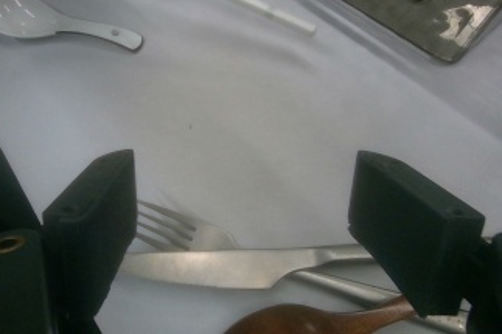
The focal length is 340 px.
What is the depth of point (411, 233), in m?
0.076
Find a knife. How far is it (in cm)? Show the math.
Location: (230, 267)
Opposite edges: (245, 250), (247, 287)
Size in the image = sqrt((247 - 245)^2 + (287 - 250)^2) = 37 px
Actual size: about 1.8 cm
Depth = focal length * actual size / size in the image = 340 * 1.8 / 37 = 16.5 cm
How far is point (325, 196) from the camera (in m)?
0.196
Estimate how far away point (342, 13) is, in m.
0.255
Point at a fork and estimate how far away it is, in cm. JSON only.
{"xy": [191, 235], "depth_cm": 18.9}
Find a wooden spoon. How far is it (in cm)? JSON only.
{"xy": [285, 319], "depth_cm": 15.6}
